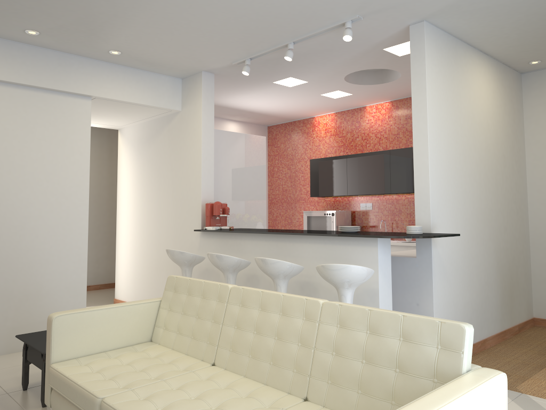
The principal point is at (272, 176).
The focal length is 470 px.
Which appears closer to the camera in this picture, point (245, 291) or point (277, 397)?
point (277, 397)

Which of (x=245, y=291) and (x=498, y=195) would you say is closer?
(x=245, y=291)

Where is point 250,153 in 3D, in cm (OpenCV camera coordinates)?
(-32, -33, 664)

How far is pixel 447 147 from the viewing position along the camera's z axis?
4579 mm

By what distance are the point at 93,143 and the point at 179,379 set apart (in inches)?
282

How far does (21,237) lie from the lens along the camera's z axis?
4.91 m

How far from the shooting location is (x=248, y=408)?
7.56ft

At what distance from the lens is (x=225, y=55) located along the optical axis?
537cm

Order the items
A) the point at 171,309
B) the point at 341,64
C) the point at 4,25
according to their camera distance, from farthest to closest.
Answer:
the point at 341,64 → the point at 4,25 → the point at 171,309

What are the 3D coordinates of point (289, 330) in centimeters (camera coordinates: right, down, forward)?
(9, 84, 260)

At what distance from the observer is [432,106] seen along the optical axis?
4.42m

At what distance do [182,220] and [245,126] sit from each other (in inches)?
139

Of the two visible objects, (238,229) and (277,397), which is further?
(238,229)

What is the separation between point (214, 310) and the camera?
3119 mm

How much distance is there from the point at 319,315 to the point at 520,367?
113 inches

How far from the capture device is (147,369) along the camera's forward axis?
2.91 meters

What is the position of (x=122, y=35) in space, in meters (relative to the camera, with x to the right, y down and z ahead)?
(-1.52, -1.43, 4.76)

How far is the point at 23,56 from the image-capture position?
495 centimetres

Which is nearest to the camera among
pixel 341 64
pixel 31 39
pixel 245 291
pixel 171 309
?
pixel 245 291

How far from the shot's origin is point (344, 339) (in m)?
2.34

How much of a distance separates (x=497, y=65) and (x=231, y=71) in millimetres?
3213

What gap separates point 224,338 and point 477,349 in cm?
302

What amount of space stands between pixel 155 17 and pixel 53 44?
1.41 metres
